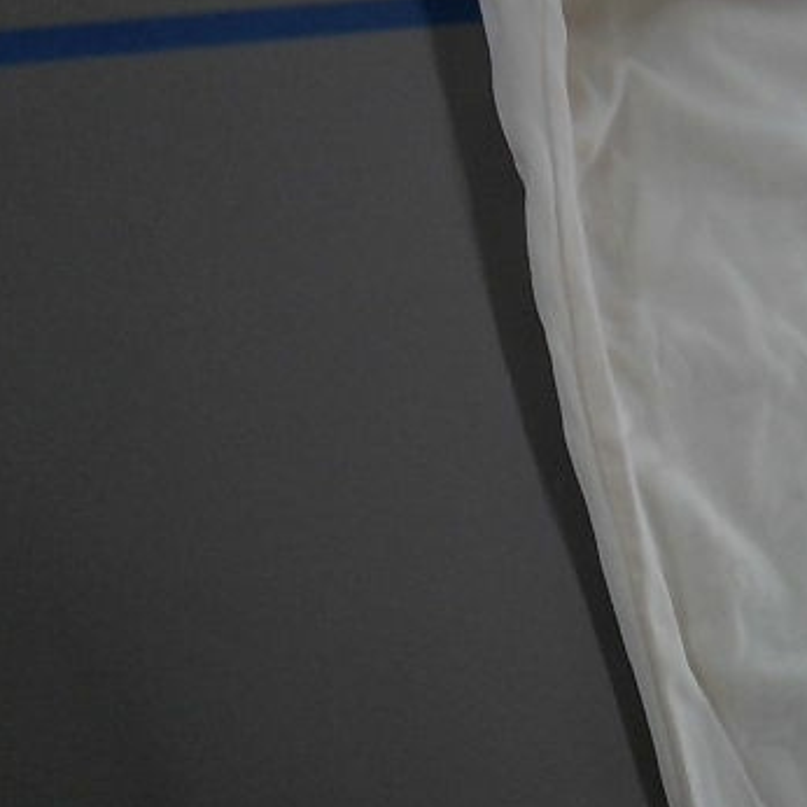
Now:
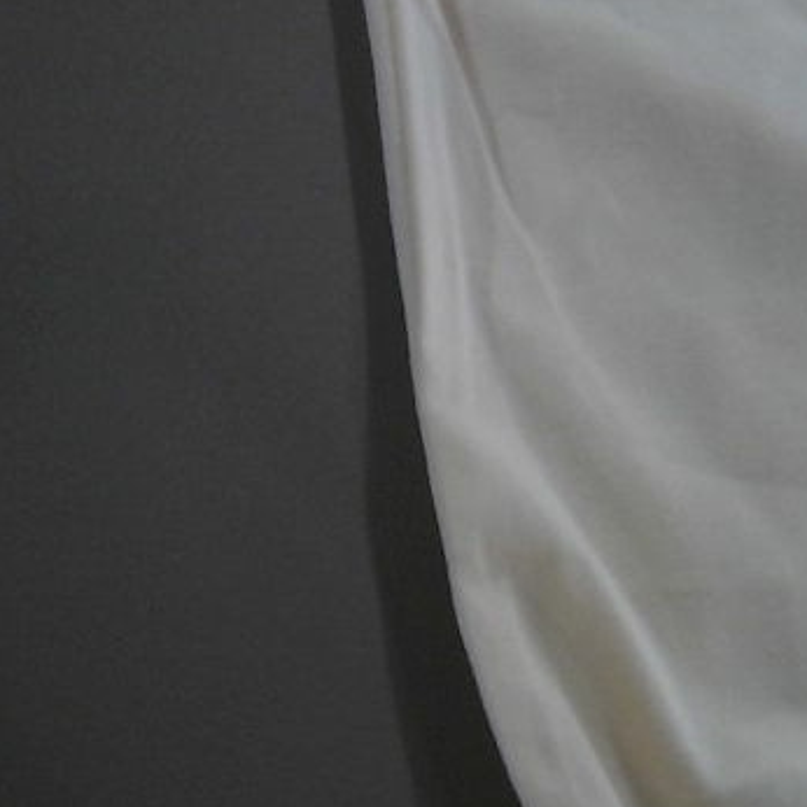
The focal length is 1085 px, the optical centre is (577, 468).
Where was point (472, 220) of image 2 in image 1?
out of view
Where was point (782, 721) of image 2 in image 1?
out of view
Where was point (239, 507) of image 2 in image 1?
out of view
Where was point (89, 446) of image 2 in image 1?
out of view
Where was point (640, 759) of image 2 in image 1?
out of view
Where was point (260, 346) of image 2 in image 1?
out of view
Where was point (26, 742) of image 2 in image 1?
out of view
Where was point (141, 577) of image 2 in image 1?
out of view
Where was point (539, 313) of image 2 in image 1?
out of view
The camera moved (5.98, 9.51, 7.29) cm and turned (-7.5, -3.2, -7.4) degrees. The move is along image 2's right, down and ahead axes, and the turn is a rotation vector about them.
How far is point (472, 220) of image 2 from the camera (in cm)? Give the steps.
Same point in image 1: out of view, so can't triangulate
Depth by eye: about 17.5 cm
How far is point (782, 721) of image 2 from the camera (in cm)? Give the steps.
Same point in image 1: out of view, so can't triangulate
Depth by eye: about 17.2 cm
